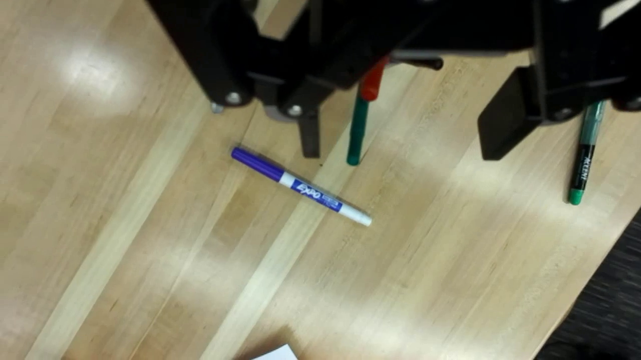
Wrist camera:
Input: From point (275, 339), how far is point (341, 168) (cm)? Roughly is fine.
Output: Around 13 cm
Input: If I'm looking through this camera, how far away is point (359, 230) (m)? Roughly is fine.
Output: Around 0.25 m
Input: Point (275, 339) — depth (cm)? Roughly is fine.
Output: Around 25 cm
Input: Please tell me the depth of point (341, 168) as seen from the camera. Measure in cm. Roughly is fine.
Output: Around 25 cm
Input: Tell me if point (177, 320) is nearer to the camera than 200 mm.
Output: No
